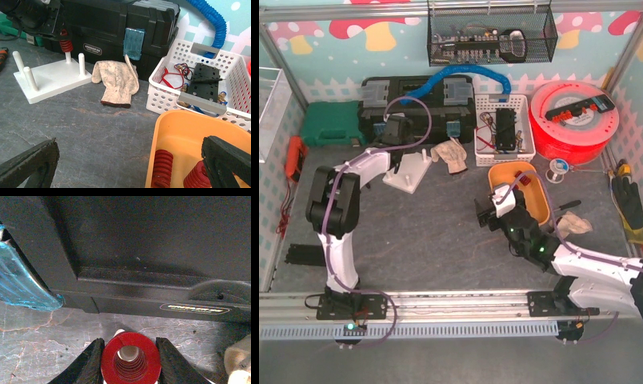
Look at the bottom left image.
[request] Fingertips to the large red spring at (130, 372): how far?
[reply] 0.013 metres
